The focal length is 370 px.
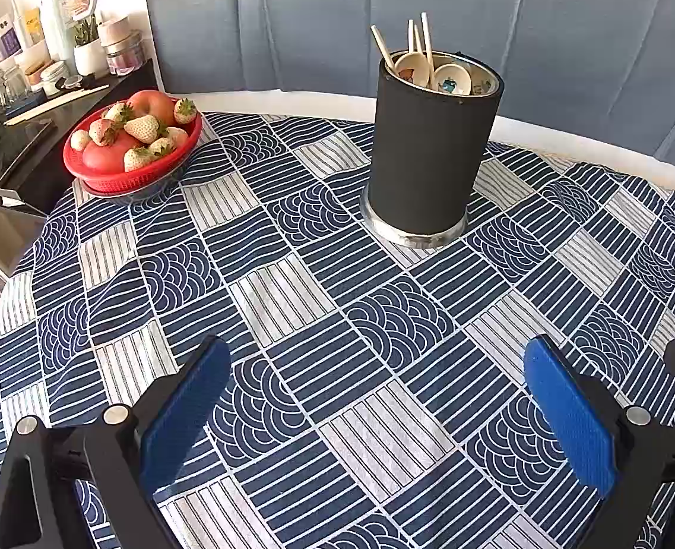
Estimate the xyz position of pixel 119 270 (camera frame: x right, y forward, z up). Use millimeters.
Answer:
(-226, 329, -1)

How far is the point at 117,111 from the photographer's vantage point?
1.063 ft

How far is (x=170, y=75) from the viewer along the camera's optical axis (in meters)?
0.537

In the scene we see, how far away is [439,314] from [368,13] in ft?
1.329

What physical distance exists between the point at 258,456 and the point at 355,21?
1.707ft

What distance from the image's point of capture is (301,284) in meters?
0.329

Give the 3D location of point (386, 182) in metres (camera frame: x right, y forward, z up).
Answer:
(0.044, 0.324, 0.083)

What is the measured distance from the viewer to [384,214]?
35.2cm

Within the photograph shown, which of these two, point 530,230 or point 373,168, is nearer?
point 373,168

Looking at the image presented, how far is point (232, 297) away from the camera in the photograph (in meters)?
0.322

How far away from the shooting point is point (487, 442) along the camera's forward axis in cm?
24.3

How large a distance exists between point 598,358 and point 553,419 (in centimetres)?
26.7

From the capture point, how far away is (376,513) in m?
0.217

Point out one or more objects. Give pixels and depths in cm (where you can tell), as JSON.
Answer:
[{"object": "cluttered shelf", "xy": [21, 98]}, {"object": "blue-and-white patterned cloth", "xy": [317, 324], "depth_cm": 30.7}, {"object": "black cylindrical utensil holder", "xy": [427, 158], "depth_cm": 27.8}]

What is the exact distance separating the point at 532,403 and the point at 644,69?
519 mm

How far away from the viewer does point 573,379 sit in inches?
3.13

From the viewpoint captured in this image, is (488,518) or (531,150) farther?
(531,150)

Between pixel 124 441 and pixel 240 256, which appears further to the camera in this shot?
pixel 240 256
